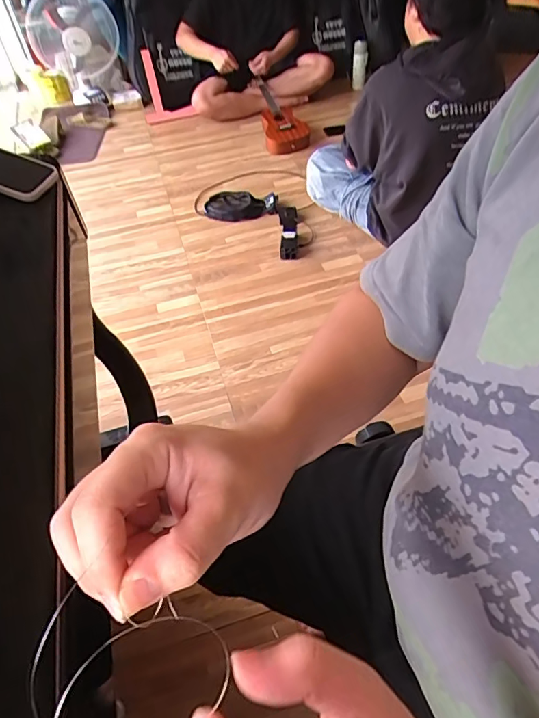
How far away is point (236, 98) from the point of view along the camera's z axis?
228.7 centimetres

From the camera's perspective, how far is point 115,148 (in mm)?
2184

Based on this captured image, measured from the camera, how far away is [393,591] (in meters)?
0.400

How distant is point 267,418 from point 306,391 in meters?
0.038

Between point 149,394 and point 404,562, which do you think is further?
point 149,394

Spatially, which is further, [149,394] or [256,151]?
[256,151]

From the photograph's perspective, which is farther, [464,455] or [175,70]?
[175,70]

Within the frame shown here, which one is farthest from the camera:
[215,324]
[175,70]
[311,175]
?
[175,70]

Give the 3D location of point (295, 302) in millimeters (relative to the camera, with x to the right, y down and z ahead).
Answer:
(85, -187, 1595)

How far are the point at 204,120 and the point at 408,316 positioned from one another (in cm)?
216.9

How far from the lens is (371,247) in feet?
5.654

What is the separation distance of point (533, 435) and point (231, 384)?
1.202m

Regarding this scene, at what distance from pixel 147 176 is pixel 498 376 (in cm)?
209.2

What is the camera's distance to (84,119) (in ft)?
7.636

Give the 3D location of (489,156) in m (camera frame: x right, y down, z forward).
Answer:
(0.119, -0.110, 0.261)

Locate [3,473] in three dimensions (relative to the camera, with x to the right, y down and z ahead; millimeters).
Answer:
(-631, 272, 1140)

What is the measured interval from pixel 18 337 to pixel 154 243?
3.021 feet

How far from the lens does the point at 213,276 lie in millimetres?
1686

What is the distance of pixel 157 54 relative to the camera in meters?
2.260

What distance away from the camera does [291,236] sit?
1.751 m

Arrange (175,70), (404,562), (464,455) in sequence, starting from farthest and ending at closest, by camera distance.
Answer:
(175,70) > (404,562) > (464,455)

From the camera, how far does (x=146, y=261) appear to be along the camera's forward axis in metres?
1.734

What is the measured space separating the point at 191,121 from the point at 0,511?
184.4cm
